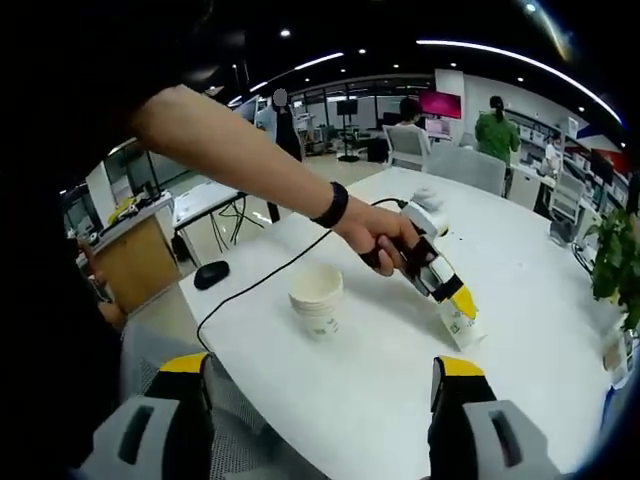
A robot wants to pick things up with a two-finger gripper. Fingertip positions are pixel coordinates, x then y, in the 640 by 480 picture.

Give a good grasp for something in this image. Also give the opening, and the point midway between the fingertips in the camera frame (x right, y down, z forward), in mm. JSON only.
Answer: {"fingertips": [[285, 301], [348, 291]], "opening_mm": 90, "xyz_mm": [-4, 59, 291]}

